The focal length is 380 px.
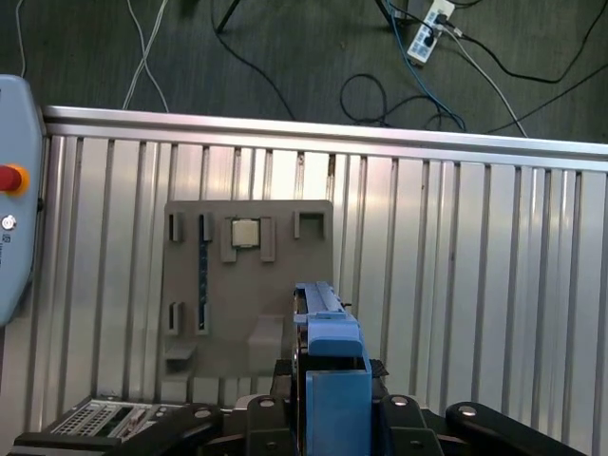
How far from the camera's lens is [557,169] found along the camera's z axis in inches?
19.00

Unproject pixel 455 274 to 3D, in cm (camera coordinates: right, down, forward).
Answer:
(19.5, 5.3, 47.7)

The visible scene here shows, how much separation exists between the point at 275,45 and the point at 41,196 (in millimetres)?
1081

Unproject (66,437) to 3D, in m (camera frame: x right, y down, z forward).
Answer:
(-0.214, 0.187, 0.340)

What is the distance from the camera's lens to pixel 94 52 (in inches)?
52.30

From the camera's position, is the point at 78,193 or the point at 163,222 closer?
the point at 163,222

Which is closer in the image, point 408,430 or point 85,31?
point 408,430

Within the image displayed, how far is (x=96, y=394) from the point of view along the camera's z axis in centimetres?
46.6

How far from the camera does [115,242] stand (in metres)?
0.47

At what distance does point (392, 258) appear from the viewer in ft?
1.56

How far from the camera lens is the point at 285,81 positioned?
4.350ft

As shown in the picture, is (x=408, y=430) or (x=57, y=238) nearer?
(x=408, y=430)

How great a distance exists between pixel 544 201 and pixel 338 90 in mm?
979

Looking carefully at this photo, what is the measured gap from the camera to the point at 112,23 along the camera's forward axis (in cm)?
132.9

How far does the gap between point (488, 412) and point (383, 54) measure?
1418 mm

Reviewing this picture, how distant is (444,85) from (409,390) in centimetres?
118.1

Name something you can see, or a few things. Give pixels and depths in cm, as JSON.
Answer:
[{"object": "chip", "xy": [245, 231], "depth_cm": 45.6}, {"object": "grey fixture plate", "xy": [247, 285], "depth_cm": 46.3}, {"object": "pendant", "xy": [14, 190], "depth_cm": 43.1}]

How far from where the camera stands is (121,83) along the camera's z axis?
1327 mm
